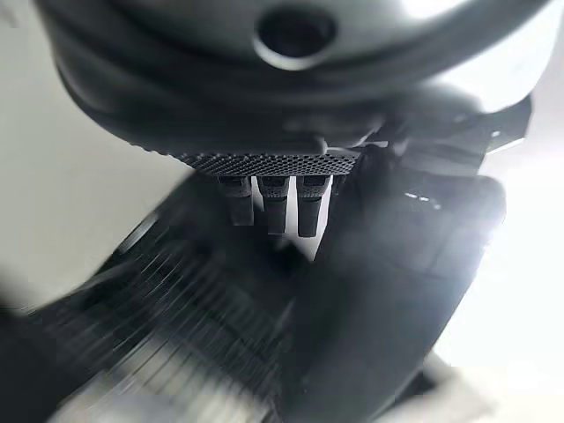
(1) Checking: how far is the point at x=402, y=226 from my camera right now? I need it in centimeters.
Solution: ~6.5 cm
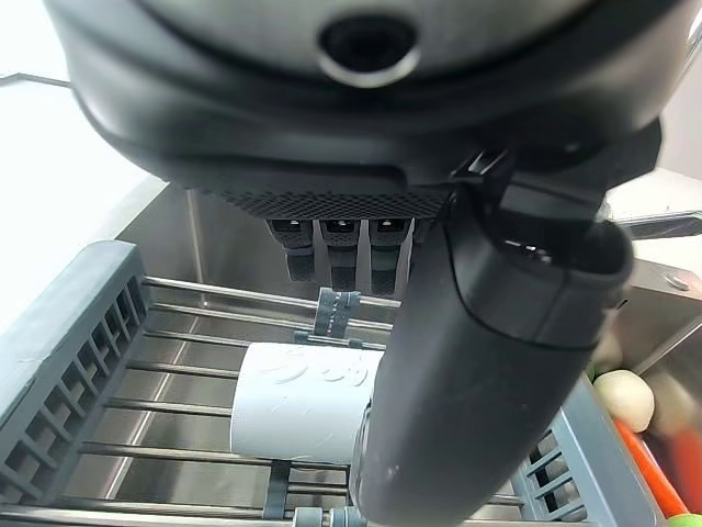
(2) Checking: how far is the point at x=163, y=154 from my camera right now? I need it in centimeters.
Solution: ~5.3 cm
